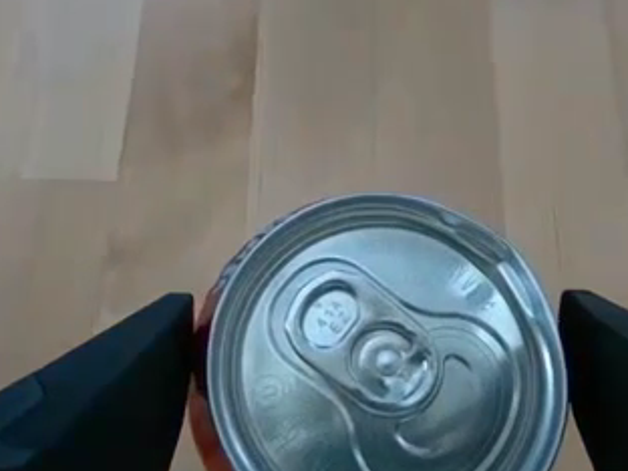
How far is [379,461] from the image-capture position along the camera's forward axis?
0.310 ft

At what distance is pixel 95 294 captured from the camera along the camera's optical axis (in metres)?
0.224

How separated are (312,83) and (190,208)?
6.8cm

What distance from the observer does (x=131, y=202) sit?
0.234 metres

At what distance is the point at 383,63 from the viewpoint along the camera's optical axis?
0.827ft

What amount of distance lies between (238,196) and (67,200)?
0.062 metres

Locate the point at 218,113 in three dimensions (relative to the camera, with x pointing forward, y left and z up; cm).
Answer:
(24.5, 3.6, 4.6)

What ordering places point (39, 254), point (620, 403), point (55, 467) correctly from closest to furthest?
point (55, 467) → point (620, 403) → point (39, 254)

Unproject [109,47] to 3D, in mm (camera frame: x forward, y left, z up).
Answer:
(253, 81, 75)

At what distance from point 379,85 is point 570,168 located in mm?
77

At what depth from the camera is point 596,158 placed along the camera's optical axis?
0.242 meters

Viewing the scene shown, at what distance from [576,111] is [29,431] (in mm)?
234

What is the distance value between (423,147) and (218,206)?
0.258 ft

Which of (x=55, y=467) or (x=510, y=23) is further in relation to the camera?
(x=510, y=23)

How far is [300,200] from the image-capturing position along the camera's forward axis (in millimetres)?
235

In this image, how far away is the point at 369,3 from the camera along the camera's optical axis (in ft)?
0.855

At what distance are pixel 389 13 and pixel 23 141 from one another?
0.495 feet

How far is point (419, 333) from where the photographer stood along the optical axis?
10.0 centimetres

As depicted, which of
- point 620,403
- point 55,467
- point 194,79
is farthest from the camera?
point 194,79

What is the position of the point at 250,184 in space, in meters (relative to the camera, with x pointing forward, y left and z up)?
(0.237, 0.023, 0.019)

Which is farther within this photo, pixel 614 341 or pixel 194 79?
pixel 194 79

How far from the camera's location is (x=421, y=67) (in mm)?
252

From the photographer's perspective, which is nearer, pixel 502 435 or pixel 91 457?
pixel 91 457
